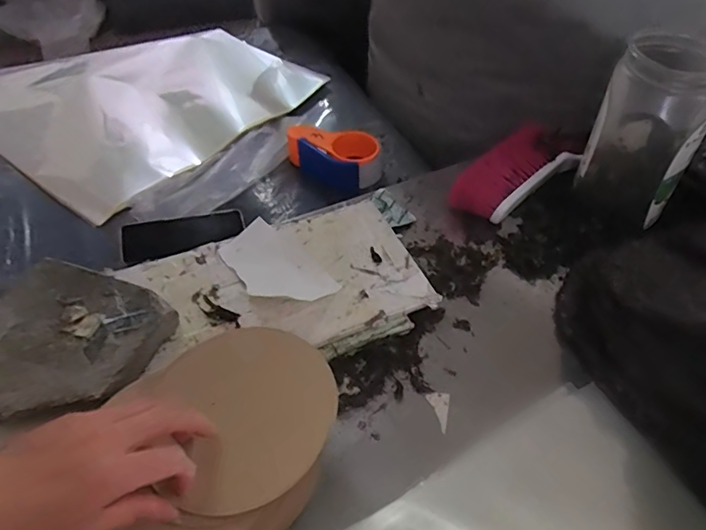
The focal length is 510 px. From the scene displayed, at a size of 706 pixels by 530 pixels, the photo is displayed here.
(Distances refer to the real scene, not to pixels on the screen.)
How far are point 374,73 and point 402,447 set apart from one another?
0.810 meters

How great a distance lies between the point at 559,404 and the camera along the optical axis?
1.540ft

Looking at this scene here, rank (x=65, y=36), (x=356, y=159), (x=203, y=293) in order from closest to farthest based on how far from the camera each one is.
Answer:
(x=203, y=293)
(x=356, y=159)
(x=65, y=36)

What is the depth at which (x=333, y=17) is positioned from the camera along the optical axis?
110.2 cm

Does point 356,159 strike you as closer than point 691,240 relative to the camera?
No

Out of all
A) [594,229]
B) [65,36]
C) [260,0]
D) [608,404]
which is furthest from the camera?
[65,36]

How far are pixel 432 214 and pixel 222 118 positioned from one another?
0.641 m

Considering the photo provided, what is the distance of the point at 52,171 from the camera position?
2.978ft

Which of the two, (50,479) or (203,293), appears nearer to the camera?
(50,479)

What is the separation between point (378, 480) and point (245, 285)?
23.6 cm

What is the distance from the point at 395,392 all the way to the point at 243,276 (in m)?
0.202

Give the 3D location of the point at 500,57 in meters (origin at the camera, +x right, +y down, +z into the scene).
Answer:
(0.226, -0.317, 0.768)

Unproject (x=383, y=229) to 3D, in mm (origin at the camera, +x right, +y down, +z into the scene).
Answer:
(37, -42, 610)

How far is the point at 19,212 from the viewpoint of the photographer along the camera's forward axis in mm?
828

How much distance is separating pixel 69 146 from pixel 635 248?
1.073 m

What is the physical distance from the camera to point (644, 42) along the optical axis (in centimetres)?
55.4

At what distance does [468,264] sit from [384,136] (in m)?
0.409

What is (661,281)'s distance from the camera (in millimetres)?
468

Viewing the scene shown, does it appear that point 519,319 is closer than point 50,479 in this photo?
No

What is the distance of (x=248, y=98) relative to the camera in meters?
1.196

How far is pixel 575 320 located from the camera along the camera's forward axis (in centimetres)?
51.8

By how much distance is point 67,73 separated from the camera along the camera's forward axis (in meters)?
1.016

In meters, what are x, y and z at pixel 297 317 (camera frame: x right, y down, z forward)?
(-0.055, 0.053, 0.525)
